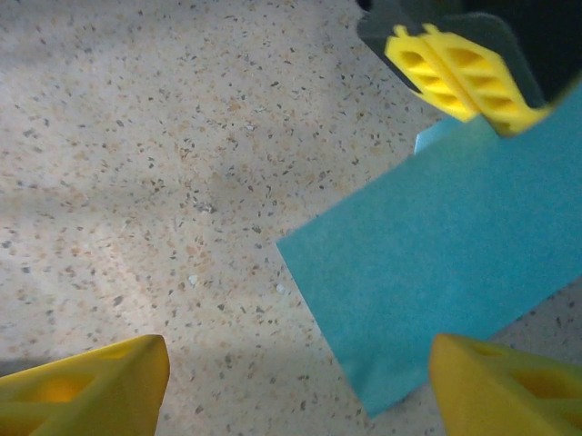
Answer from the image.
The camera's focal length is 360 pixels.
| the blue paper seen at (464, 236) left/right of gripper | right |
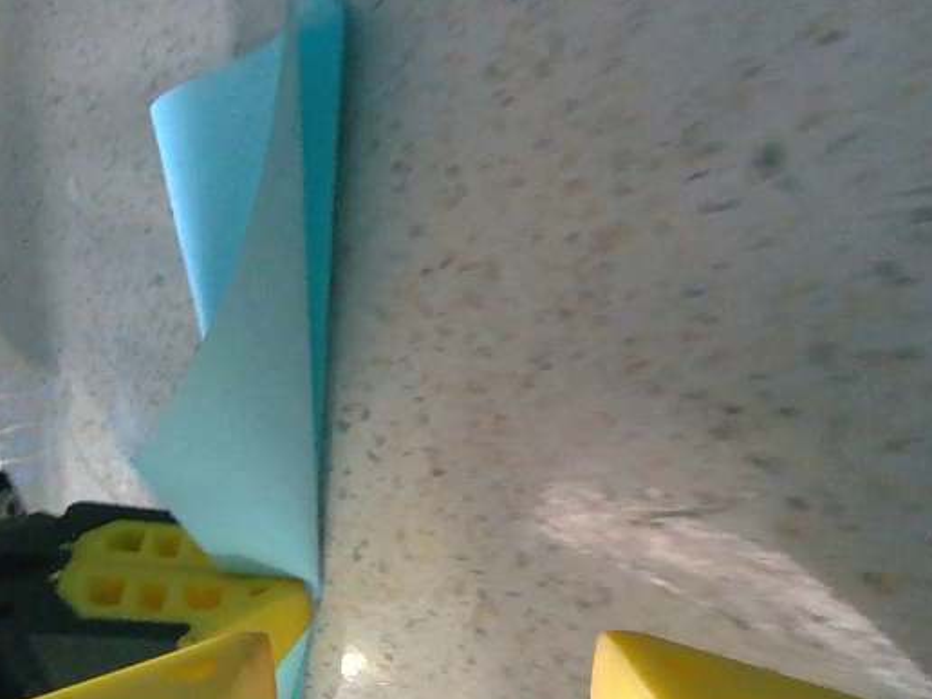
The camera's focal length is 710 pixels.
| the teal-looking paper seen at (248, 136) left/right of gripper | left |
